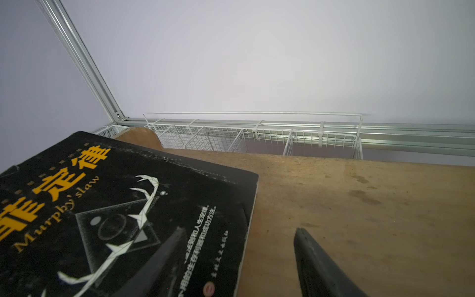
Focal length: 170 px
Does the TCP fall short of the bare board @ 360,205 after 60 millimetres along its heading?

no

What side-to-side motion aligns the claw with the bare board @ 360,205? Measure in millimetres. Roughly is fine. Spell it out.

one hundred three millimetres to the right

